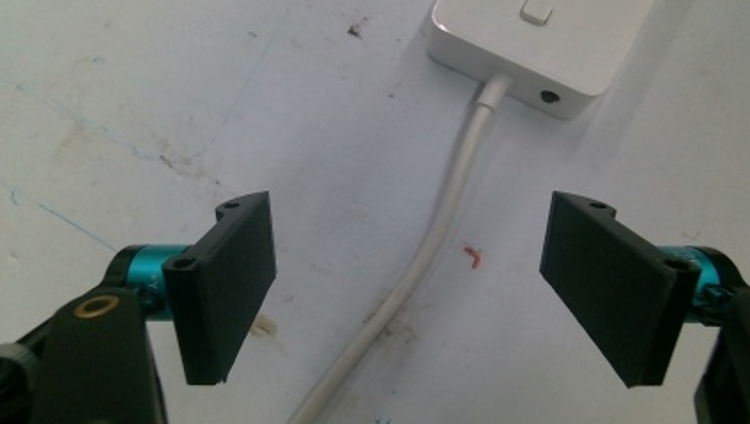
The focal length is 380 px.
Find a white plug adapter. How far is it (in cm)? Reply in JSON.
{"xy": [556, 43], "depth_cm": 16.8}
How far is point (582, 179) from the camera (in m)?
0.188
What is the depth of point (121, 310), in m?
0.062
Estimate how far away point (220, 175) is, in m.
0.208
